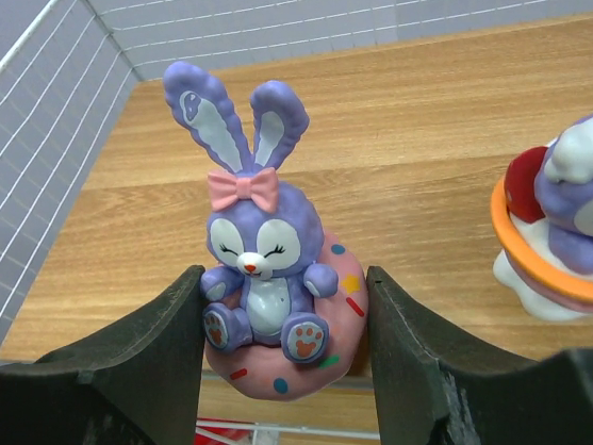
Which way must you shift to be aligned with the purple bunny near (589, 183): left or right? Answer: Right
